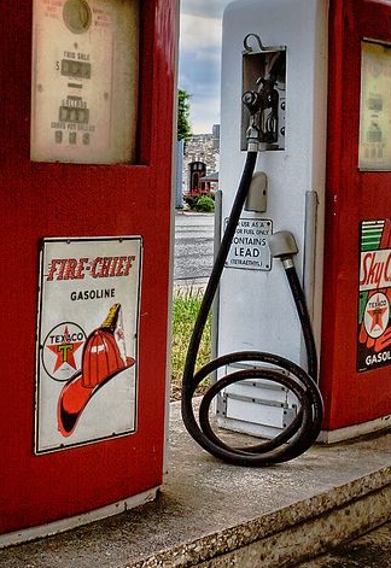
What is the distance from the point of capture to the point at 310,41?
3.79 m

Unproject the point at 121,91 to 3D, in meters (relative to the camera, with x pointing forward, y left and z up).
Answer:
(2.95, 0.23, 0.60)

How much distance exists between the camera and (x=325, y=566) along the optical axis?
331 cm

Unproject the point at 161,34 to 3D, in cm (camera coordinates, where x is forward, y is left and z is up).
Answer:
(299, 11, 79)

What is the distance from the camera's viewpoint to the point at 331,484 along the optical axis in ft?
11.5

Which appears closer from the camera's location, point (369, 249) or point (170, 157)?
point (170, 157)

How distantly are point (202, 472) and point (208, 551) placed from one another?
25.7 inches

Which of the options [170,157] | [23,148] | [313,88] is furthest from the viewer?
[313,88]

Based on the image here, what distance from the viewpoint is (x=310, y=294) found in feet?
12.8

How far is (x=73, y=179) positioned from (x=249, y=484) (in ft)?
4.32

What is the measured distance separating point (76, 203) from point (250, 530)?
1143mm

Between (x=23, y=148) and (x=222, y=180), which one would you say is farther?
(x=222, y=180)

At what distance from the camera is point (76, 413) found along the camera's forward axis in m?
2.89

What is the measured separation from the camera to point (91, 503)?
117 inches

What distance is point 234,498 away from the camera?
3.29m

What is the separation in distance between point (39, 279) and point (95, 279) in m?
0.22

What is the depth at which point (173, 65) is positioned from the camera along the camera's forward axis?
10.2 ft

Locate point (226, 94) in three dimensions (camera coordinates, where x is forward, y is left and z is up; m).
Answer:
(4.09, -0.13, 0.81)

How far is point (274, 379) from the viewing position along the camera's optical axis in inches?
152

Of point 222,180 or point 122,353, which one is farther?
point 222,180

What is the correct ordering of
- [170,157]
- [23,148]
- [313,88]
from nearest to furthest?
[23,148] → [170,157] → [313,88]

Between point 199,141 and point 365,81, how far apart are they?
1611 inches

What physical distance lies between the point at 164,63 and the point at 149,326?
0.84 metres
